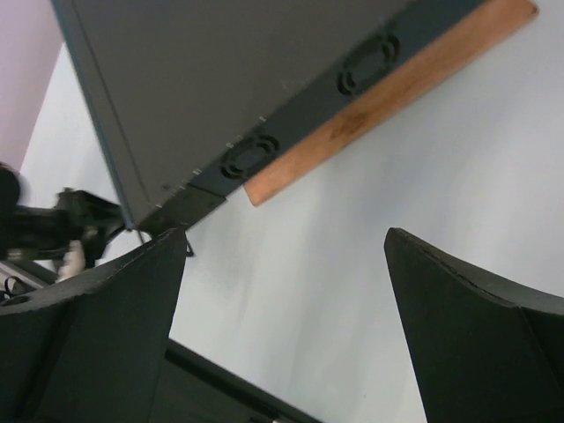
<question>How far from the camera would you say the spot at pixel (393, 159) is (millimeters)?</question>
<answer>about 448 mm</answer>
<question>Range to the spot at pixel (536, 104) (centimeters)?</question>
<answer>about 39.3 cm</answer>
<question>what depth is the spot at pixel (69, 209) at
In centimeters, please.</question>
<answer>about 37.7 cm</answer>
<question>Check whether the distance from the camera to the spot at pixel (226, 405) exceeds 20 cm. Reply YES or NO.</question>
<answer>YES</answer>
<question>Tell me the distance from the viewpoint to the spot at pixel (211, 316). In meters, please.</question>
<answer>about 0.509 m</answer>
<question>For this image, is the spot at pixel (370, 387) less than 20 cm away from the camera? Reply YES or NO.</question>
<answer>NO</answer>
